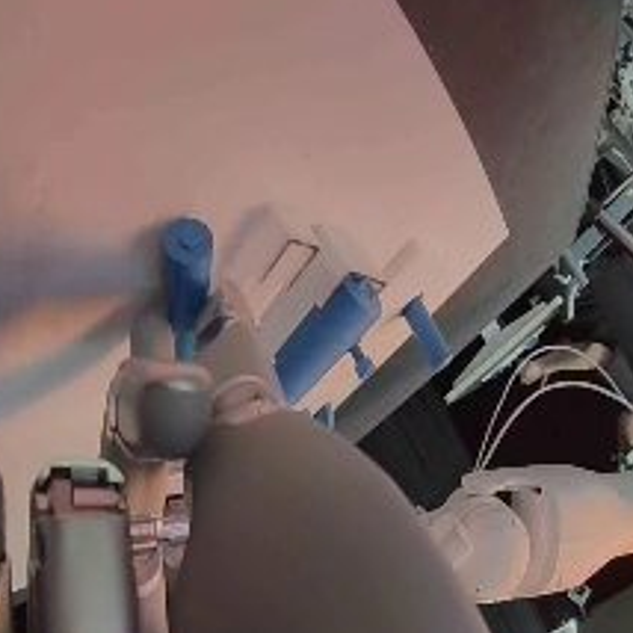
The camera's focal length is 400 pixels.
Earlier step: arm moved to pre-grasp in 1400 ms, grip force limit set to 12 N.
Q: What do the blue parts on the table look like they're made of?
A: Plastic, by the look of it
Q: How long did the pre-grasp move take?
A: 1400 ms
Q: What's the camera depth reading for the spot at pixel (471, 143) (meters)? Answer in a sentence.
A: From the lens, the spot at pixel (471, 143) is about 0.199 metres away.
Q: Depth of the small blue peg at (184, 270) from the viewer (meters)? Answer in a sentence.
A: The distance from the camera to the small blue peg at (184, 270) comes out to 0.111 metres.
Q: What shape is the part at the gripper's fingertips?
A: It's a cylinder with a flat round end.
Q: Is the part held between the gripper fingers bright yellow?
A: No, the part at the fingertips is blue.
